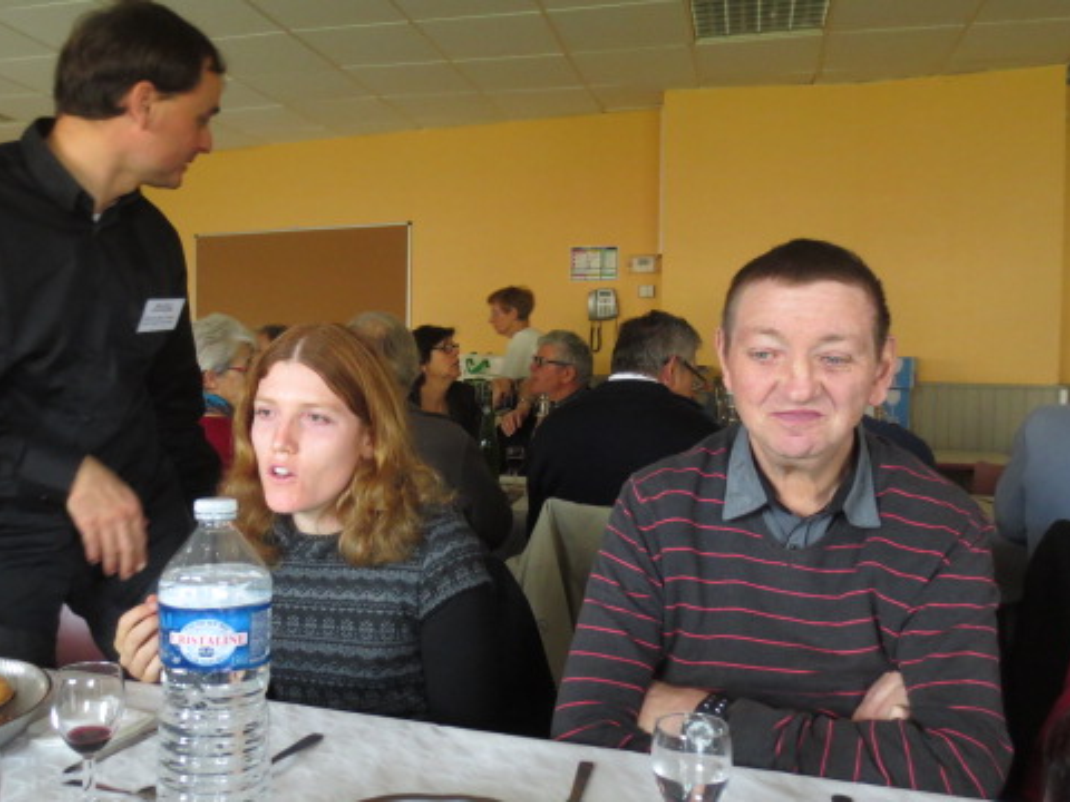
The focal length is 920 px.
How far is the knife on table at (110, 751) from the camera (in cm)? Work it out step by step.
Endpoints: (62, 772), (157, 723)
Physical size ≈ 13.1 cm
Size in pixels = √((157 - 62)² + (772 - 723)²) = 107 px
Distance = focal length × physical size / size in pixels = 920 × 13.1 / 107 = 112.6 cm
